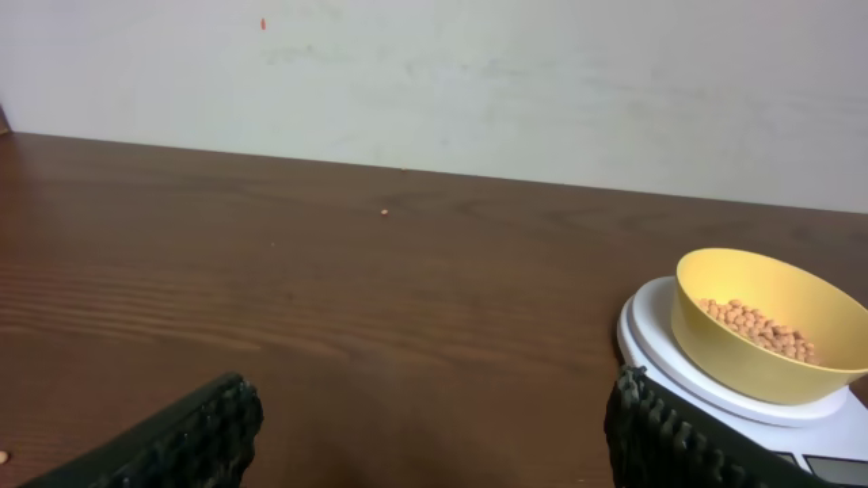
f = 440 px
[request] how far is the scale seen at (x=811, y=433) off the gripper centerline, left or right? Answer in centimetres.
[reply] Right 23.2 centimetres
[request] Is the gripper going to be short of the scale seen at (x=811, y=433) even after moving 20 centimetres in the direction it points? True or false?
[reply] False
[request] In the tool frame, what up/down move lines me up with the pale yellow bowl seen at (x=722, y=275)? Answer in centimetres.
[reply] Down 9.7 centimetres
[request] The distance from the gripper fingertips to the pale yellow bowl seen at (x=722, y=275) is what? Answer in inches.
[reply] Approximately 12.8 inches
